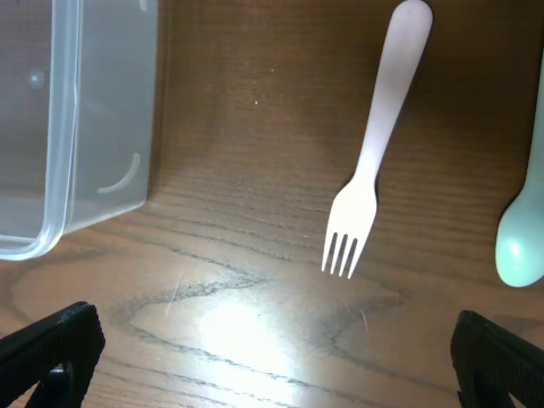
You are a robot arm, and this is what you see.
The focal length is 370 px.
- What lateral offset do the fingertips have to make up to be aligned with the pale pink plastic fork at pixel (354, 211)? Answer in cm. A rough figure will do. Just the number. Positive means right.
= 5
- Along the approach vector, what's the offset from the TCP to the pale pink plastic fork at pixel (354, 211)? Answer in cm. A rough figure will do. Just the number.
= 13
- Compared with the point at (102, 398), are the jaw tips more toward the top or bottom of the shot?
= Top.
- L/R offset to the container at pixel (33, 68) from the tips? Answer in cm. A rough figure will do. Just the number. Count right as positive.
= -16
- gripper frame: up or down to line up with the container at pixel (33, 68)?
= up
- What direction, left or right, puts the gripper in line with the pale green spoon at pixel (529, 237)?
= right
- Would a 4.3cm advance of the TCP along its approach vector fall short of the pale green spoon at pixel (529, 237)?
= Yes.
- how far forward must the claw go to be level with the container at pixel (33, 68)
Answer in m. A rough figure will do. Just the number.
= 0.18
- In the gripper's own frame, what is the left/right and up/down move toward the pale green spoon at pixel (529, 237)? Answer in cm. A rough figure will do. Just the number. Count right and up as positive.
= (14, -3)
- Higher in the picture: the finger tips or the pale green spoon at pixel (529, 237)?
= The pale green spoon at pixel (529, 237).
